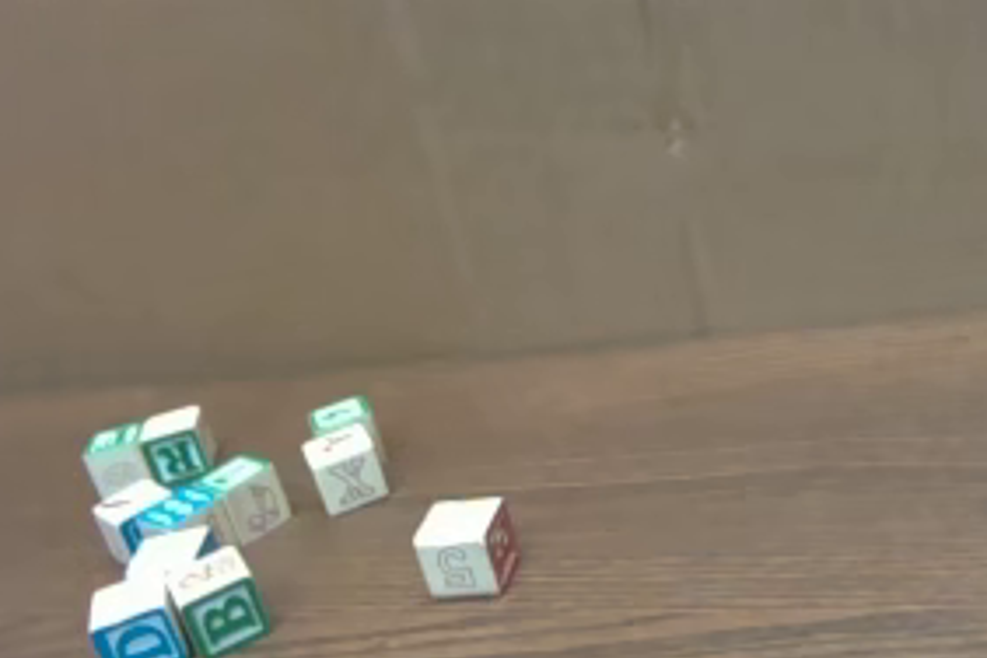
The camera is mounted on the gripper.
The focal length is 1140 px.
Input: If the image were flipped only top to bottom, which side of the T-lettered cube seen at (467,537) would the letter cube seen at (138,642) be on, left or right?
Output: left
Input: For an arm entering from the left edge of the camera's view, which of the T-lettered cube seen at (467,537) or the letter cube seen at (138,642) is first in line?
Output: the letter cube
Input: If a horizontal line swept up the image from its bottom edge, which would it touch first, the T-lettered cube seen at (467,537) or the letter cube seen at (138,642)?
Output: the letter cube
